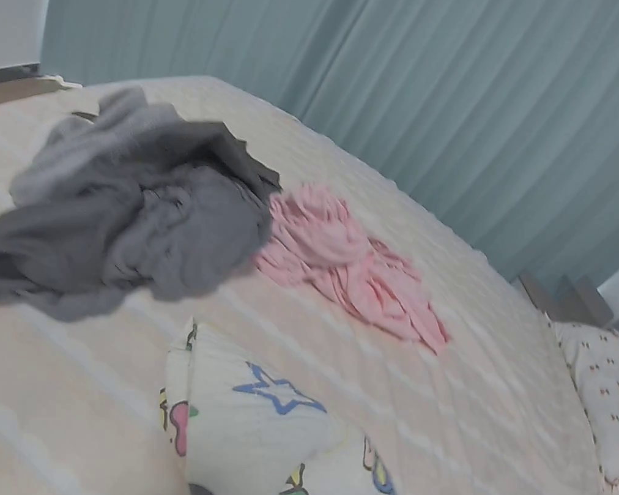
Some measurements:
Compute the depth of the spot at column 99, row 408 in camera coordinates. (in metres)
0.170 m.

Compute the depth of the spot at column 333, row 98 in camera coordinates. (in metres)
1.356 m.

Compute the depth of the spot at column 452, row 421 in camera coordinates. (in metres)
0.377 m.

